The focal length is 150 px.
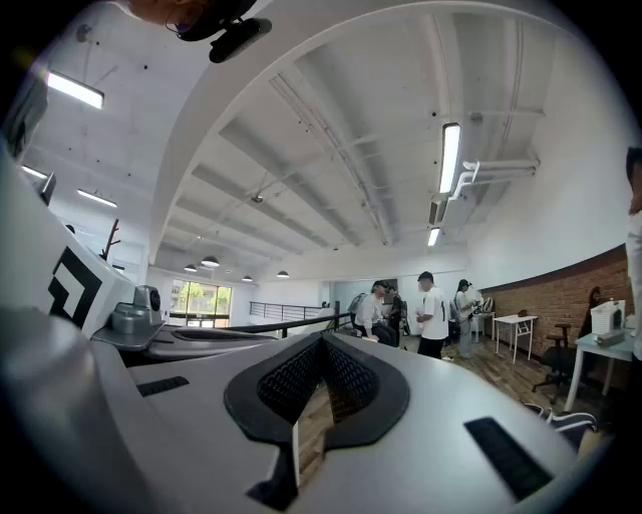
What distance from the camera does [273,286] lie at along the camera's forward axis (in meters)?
6.394

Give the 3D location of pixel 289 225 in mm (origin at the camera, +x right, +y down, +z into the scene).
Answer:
(-954, -980, 4227)

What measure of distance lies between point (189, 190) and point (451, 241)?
7.316 m

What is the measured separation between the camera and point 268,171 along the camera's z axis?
2207 mm

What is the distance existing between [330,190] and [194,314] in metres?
7.050

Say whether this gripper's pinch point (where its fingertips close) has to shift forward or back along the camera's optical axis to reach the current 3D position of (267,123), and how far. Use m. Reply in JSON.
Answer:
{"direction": "forward", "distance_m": 1.436}

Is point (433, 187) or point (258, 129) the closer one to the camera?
point (258, 129)

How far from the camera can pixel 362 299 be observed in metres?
2.251

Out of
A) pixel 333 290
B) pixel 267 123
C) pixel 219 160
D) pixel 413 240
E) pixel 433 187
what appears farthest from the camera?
pixel 333 290

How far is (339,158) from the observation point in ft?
6.331

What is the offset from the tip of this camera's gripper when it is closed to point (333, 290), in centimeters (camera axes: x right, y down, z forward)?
(45.3, 120.4, 582.3)

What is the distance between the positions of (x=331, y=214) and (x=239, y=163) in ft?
7.989

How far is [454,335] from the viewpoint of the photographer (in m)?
3.023

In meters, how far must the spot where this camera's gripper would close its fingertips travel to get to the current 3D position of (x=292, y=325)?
1.871

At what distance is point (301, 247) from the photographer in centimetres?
613.7

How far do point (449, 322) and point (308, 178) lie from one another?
496.7 centimetres

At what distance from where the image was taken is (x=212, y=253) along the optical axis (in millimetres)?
5389

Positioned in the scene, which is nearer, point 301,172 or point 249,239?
point 301,172

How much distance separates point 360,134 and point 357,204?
1.738 meters

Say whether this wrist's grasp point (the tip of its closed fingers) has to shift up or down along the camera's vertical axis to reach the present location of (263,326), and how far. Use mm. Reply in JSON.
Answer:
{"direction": "down", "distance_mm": 653}

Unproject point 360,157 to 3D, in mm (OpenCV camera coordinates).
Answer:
(582, -1558, 1998)

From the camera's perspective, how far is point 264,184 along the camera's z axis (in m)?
2.686

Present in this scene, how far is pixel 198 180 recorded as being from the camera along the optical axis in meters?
2.326

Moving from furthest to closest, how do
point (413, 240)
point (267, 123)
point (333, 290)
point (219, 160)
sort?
point (333, 290), point (413, 240), point (219, 160), point (267, 123)

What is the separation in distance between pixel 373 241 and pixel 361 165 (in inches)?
142.34

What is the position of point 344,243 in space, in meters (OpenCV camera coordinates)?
(0.868, -0.620, 5.817)
